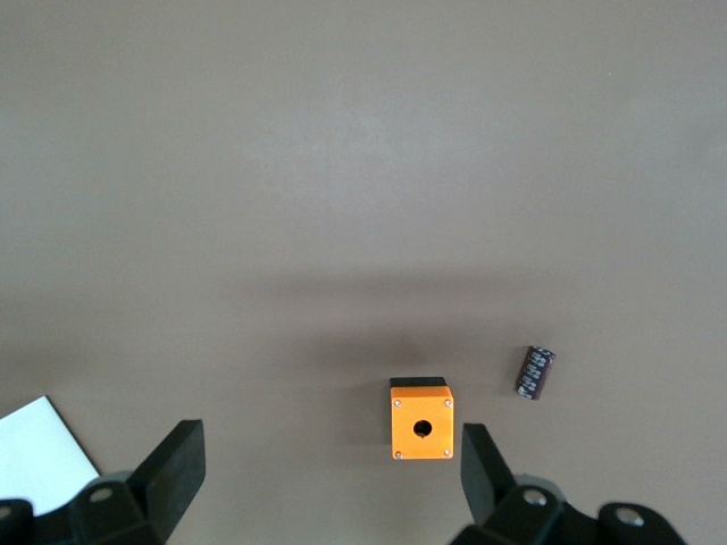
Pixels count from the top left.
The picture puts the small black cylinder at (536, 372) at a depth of 538 mm.
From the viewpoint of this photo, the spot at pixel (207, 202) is 537 mm away.
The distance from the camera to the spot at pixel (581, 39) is 501 mm.
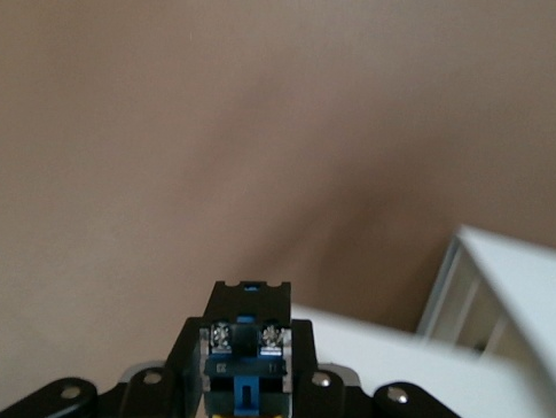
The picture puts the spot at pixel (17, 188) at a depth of 517 mm.
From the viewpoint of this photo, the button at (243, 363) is 137 mm away.
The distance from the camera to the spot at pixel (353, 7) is 401 mm.
